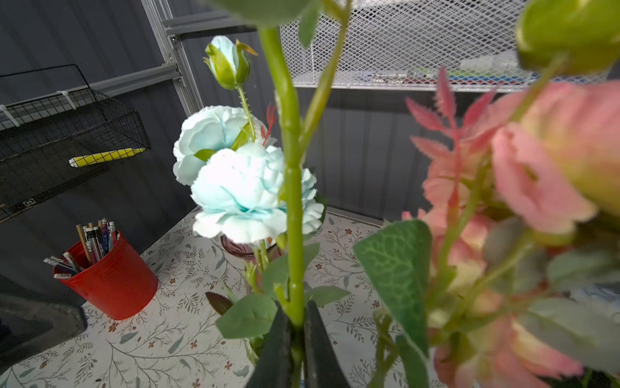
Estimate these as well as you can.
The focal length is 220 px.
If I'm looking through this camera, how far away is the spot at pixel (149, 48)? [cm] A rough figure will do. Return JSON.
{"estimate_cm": 58}

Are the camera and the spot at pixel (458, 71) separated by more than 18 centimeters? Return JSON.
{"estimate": true}

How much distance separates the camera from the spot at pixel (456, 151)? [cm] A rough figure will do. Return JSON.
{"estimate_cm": 8}

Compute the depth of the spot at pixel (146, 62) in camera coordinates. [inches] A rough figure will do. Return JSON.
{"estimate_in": 23}

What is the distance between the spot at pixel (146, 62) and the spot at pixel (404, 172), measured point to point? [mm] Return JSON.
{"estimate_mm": 714}

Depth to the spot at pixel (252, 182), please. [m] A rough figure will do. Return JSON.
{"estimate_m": 0.11}

